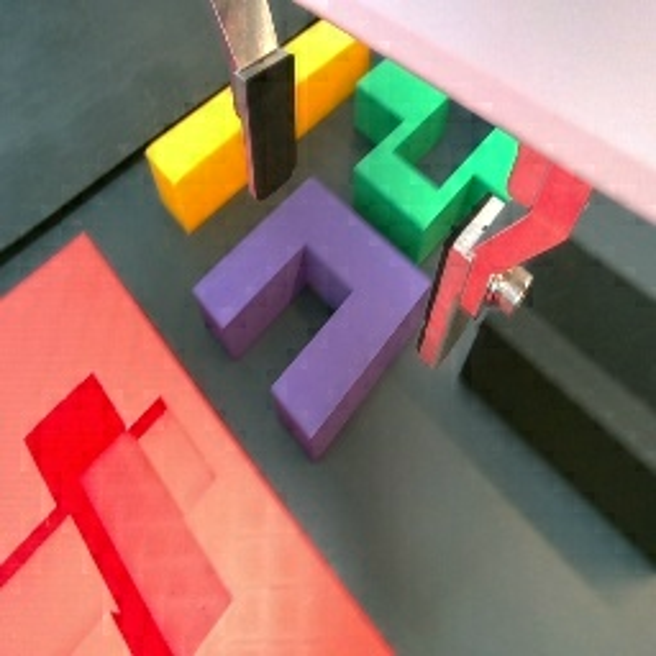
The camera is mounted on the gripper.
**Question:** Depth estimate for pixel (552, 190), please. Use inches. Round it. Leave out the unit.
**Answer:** 4

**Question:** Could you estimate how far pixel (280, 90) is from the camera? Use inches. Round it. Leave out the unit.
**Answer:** 6

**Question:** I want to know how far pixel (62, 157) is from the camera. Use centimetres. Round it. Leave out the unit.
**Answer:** 29

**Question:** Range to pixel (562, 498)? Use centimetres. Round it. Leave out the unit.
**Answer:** 21

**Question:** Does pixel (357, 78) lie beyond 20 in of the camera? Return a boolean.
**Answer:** false

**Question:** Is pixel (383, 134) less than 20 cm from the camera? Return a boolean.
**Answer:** false

